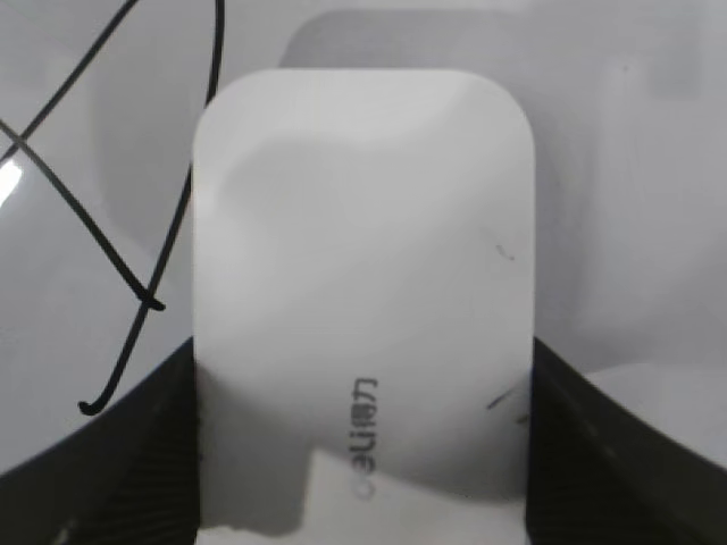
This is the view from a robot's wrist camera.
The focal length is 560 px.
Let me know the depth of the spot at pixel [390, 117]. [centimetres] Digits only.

9.5

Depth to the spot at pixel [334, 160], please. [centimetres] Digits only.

9.6

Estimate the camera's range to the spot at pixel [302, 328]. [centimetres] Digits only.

9.8

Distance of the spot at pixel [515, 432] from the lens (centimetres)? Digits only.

10.0

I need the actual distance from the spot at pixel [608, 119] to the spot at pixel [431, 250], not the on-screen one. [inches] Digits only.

2.3

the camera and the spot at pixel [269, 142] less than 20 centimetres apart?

yep

